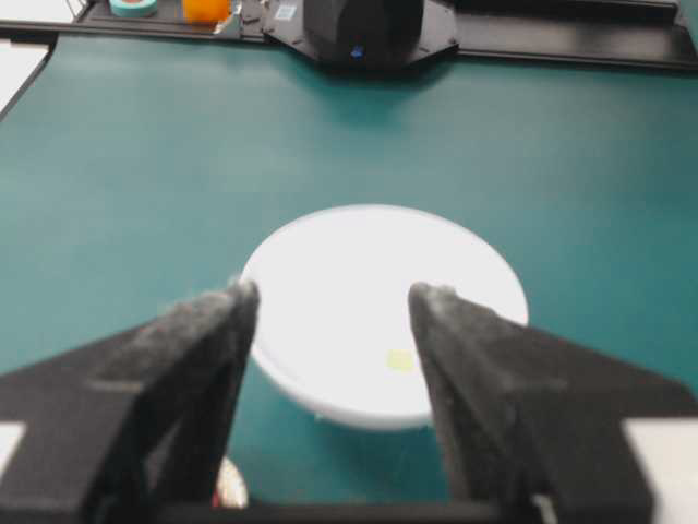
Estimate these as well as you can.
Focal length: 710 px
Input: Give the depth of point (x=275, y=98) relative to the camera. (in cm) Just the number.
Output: 65.2
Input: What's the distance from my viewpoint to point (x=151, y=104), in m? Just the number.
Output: 0.632
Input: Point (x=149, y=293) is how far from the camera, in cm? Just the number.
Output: 45.5
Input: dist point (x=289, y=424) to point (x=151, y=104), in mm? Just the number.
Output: 367
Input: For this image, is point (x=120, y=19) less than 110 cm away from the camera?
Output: yes
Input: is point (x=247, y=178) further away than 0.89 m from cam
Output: no
